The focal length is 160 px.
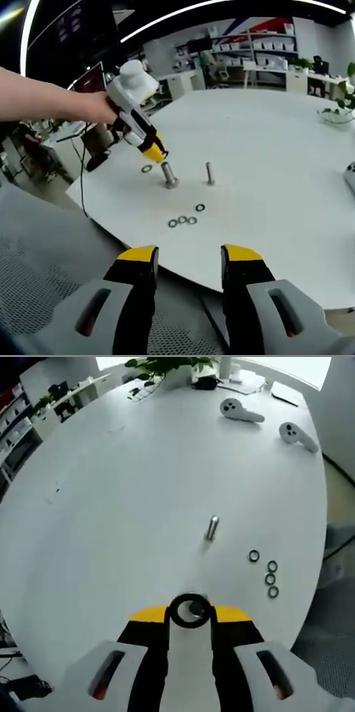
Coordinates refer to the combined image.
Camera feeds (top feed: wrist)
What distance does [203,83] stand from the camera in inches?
140.15

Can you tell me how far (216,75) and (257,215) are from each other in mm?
5200

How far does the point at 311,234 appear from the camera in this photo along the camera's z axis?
19.3 cm

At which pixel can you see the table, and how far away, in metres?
[283, 185], 0.291 metres

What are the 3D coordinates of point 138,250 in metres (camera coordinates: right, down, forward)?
(-0.027, 0.049, 0.096)

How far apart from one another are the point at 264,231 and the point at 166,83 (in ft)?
13.292

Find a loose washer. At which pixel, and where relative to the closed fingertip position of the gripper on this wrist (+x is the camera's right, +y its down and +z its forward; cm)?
(146, 169), offset (-10.9, -8.0, 34.7)

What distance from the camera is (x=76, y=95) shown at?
8.00 inches

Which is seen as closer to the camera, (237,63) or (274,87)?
(274,87)

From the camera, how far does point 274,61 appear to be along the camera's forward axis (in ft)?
6.667

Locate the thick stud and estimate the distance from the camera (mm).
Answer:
(169, 175), 363 mm

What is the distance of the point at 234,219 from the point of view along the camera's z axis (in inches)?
10.76

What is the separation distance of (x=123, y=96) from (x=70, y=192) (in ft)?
1.640

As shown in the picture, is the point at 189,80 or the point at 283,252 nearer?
the point at 283,252

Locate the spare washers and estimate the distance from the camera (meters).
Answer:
(185, 218), 0.309 meters

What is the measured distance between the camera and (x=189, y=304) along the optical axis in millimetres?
180

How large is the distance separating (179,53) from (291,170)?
214.92 inches

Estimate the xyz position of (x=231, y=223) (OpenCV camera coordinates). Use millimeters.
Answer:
(99, 84, 271)

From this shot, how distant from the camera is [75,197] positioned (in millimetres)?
486

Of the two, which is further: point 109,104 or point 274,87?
point 274,87

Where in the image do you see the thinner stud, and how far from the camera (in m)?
(210, 172), 0.334 m

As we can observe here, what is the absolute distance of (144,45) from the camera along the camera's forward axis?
4.158m
